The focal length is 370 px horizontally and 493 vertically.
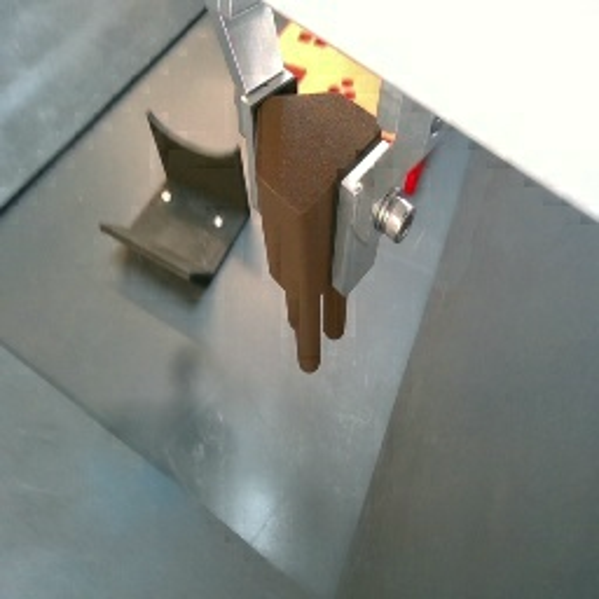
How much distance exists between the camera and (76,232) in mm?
433

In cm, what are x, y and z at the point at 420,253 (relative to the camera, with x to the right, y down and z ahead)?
(13.5, -3.6, 38.6)

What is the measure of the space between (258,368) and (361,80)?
29.3cm

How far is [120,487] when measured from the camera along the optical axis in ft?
0.88

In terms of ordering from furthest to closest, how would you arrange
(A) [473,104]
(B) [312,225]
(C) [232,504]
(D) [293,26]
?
1. (D) [293,26]
2. (C) [232,504]
3. (B) [312,225]
4. (A) [473,104]

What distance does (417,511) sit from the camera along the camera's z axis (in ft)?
0.77

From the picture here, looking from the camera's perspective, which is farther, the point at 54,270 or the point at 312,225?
the point at 54,270

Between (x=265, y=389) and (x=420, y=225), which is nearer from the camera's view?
(x=265, y=389)

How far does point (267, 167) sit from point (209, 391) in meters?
0.25

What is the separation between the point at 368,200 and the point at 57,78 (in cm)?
56.4

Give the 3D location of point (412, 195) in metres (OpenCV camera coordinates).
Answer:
(0.140, -0.091, 0.423)

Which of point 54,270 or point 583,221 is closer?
point 583,221

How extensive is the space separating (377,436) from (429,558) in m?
0.10

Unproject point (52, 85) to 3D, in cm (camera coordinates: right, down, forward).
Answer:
(-33.1, -22.2, 49.9)

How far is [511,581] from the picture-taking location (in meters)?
0.18

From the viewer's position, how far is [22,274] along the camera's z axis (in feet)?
1.34

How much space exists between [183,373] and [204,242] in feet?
0.38

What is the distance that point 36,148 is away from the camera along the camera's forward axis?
0.48 metres

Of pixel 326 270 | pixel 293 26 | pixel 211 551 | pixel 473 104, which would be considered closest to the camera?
pixel 473 104

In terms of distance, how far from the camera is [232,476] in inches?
11.77

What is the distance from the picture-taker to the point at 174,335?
361mm

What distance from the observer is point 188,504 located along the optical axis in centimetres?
27.7

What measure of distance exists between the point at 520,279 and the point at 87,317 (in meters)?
0.40
